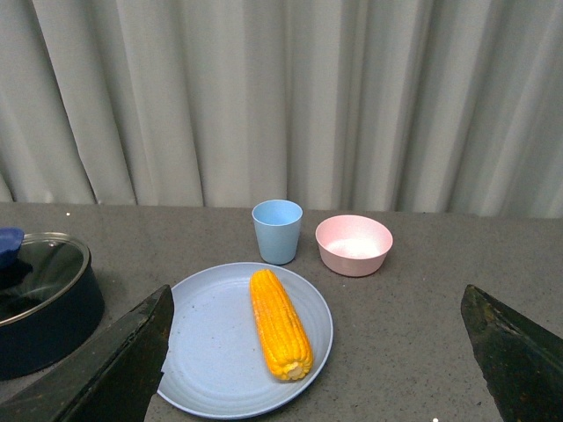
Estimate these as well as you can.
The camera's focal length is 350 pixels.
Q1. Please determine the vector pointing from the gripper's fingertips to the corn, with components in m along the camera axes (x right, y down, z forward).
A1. (-0.003, 0.115, 0.266)

